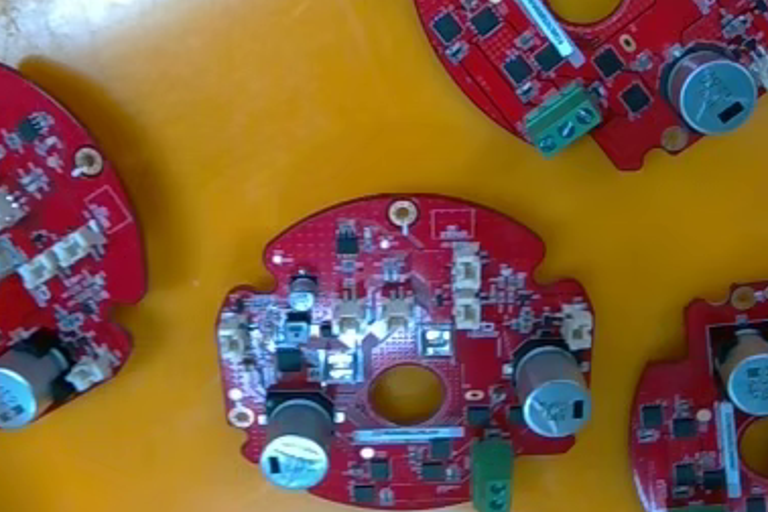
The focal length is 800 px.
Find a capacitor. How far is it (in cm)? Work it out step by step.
Position in the image: (551, 389)
Endpoints: (540, 343), (563, 436)
Size in the image = √((563 − 540)² + (436 − 343)²) = 96 px
Physical size ≈ 2.2 cm
Distance = focal length × physical size ÷ size in the image = 800 × 2.2 ÷ 96 = 18.3 cm
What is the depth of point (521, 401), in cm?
18.5
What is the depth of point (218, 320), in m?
0.191
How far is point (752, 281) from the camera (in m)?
0.203
